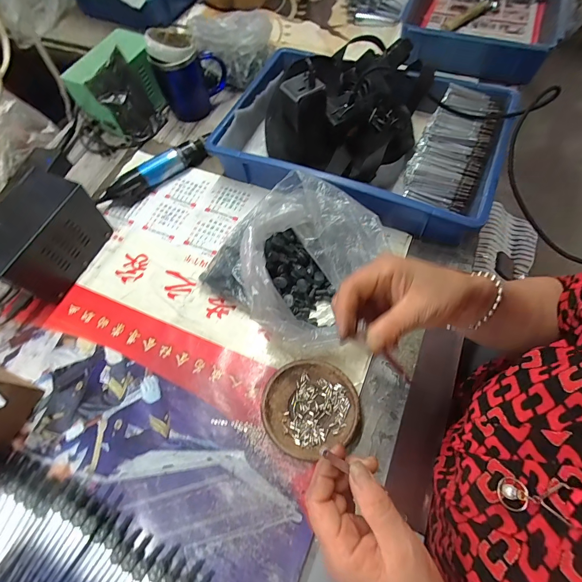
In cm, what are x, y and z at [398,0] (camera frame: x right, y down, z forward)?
(24.9, -67.2, 76.0)

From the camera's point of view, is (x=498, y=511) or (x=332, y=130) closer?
(x=498, y=511)

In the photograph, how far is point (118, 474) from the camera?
0.39 metres

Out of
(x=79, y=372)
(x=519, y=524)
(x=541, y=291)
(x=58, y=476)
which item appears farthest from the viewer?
(x=79, y=372)

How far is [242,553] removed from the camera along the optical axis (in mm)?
351

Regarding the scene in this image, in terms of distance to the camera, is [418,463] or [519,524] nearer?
[519,524]

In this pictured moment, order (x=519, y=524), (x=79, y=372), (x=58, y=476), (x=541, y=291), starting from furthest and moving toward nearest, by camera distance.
(x=79, y=372), (x=58, y=476), (x=541, y=291), (x=519, y=524)

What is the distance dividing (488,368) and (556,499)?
26.8 centimetres

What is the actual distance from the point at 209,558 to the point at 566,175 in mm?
1797

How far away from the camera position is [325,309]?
0.46 metres

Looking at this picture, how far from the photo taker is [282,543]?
0.35 meters

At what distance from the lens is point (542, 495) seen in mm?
222

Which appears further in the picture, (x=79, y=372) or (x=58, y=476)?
(x=79, y=372)

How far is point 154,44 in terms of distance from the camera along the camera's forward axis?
1.748ft

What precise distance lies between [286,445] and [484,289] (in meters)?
0.27

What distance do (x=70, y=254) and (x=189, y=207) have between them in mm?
193

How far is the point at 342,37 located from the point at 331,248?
1.956 feet

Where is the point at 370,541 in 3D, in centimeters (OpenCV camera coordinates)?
(5.5, 17.3, 22.7)

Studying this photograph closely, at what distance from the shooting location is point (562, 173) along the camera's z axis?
4.502 ft

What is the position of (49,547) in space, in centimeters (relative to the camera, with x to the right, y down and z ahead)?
(-26.4, 28.0, 35.8)

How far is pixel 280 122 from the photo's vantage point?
51.9cm

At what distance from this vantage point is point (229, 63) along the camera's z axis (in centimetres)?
63.3

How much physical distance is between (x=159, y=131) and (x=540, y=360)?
2.303 ft
